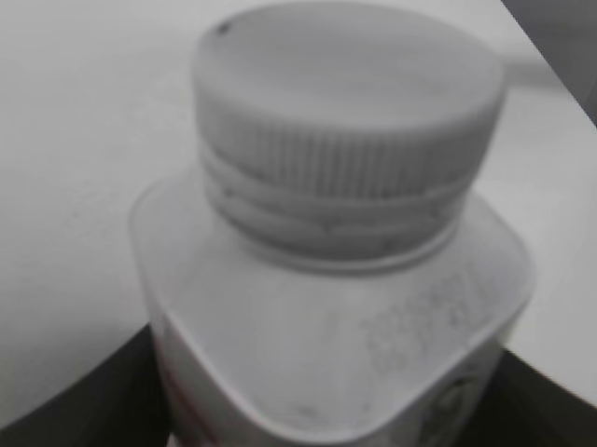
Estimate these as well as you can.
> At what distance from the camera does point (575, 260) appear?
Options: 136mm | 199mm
199mm
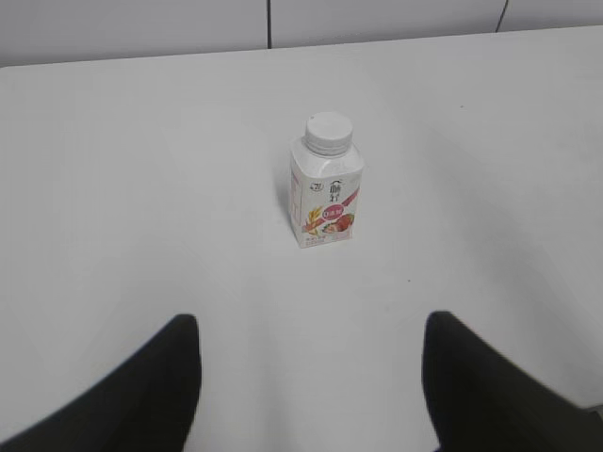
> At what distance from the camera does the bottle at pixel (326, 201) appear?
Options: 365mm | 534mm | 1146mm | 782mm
365mm
